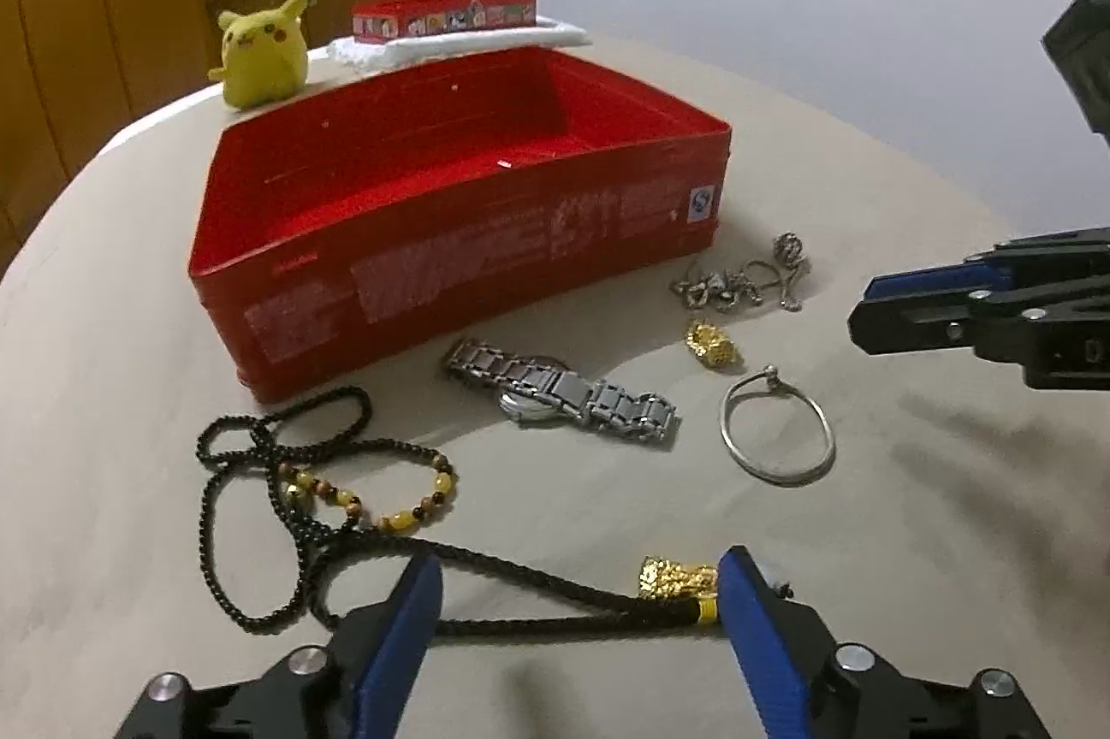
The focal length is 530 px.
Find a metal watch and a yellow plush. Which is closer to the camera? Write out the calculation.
Metal watch: pixel (538, 387), depth ≈ 18.8 cm
Yellow plush: pixel (263, 47), depth ≈ 44.6 cm
Depths: 18.8 < 44.6
Closer to the camera: metal watch
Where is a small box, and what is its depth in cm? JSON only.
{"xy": [372, 216], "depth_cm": 16.4}
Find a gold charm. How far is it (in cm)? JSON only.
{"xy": [709, 344], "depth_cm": 20.6}
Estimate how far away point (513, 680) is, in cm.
12.9
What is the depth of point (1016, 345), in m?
0.102
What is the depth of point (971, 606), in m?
0.136
